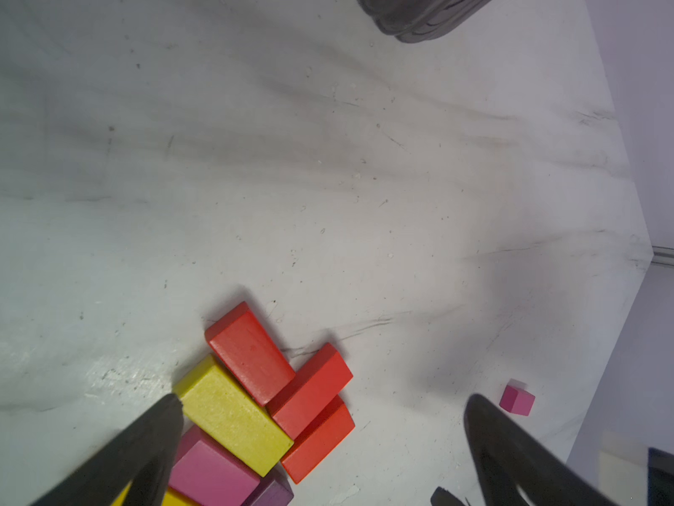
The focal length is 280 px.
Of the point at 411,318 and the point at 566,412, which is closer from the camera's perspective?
the point at 411,318

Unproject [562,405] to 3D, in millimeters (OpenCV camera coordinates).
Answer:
(405, 256, 528)

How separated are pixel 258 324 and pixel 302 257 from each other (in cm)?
5.0

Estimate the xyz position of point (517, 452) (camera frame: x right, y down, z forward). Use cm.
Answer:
(4.6, 4.7, 7.4)

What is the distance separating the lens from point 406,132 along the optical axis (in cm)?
22.2

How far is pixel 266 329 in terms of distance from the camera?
7.50 inches

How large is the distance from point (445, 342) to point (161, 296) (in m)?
0.265

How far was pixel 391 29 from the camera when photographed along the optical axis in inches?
7.50

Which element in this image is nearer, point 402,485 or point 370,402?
point 370,402

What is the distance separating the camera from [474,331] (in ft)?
1.073

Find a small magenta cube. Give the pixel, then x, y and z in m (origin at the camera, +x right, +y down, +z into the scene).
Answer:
(518, 399), at (0.240, 0.181, 0.388)

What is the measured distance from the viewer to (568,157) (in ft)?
1.199

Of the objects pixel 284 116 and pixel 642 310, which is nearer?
pixel 284 116

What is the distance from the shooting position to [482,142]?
10.71 inches

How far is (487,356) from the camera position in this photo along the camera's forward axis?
1.159 ft

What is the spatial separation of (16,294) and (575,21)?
0.515 m

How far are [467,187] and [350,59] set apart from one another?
15.6 cm

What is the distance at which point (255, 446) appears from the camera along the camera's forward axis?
0.187 m
